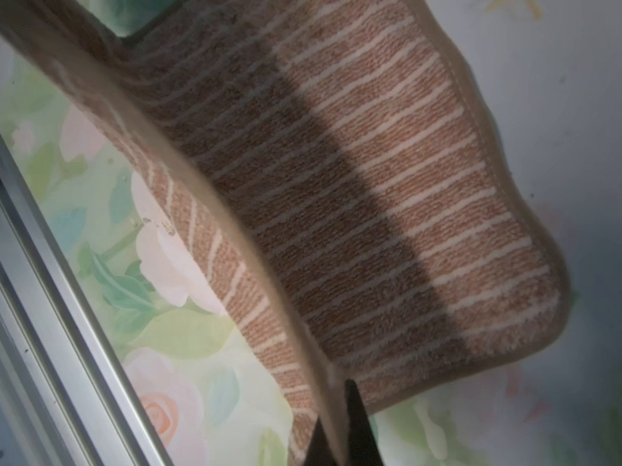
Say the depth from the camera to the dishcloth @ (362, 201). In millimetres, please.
128mm.

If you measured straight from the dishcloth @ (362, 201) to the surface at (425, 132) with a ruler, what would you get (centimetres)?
4.3cm.

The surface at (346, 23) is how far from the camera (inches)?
5.1in.

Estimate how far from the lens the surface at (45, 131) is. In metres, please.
0.186m.

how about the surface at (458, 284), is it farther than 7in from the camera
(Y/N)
N.

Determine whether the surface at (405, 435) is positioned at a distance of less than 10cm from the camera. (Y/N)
N.

